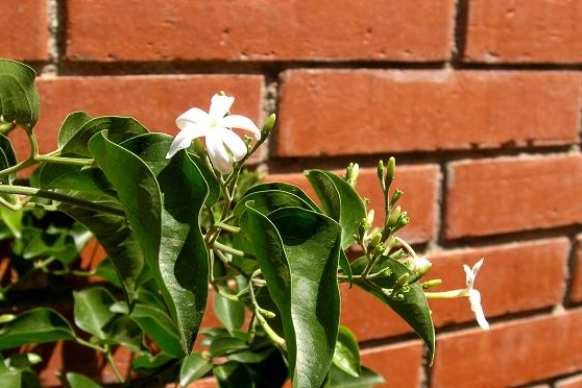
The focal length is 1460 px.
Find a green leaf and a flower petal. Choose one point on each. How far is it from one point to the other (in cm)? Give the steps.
Green leaf: pixel (165, 227), depth ≈ 52.2 cm
Flower petal: pixel (241, 124), depth ≈ 57.3 cm
Gap in the image plane ≈ 4.9 cm
Depth gap = 57.3 − 52.2 = 5.1 cm
Total distance = √(gap in the image plane² + depth gap²) = √(4.9² + 5.1²) = 7.1 cm
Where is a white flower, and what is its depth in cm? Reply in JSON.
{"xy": [214, 131], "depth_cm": 55.8}
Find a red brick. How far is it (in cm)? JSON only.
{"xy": [140, 99], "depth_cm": 81.6}
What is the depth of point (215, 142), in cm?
55.4
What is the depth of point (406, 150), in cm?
92.7
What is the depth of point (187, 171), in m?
0.533
